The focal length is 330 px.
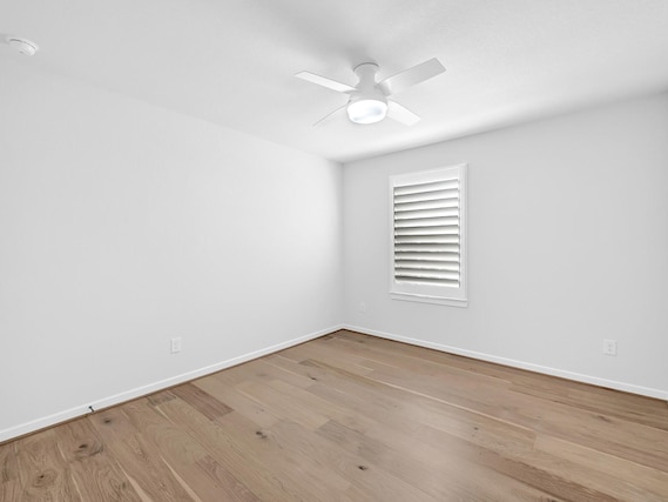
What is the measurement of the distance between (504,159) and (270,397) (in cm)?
311

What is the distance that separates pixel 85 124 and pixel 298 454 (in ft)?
8.83

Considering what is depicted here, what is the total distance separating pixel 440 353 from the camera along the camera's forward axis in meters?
3.73

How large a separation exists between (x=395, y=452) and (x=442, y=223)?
2.45 meters

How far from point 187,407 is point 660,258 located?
12.5ft

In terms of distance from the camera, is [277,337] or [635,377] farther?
[277,337]

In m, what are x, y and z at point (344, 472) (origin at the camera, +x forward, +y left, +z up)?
(1.82, -0.06, -1.21)

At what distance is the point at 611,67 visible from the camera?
7.35 ft

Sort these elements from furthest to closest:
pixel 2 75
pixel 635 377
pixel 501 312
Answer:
1. pixel 501 312
2. pixel 635 377
3. pixel 2 75

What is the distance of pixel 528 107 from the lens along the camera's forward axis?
285cm

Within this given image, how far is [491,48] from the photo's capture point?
6.60 ft

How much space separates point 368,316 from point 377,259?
2.58 ft

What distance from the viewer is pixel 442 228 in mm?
3756

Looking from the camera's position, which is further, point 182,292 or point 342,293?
point 342,293

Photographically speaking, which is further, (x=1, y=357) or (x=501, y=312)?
(x=501, y=312)

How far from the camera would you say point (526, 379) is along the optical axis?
9.94 feet

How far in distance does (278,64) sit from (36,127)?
1.67m

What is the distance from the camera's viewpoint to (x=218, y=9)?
1.68m

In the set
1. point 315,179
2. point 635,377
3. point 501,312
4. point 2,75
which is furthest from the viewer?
point 315,179

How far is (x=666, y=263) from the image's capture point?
2.61 meters

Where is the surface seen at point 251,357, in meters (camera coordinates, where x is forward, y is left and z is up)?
(3.51, 0.87, -1.13)

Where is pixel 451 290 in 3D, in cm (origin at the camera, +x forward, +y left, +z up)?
(369, -129, -44)

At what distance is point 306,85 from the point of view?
2.40 meters
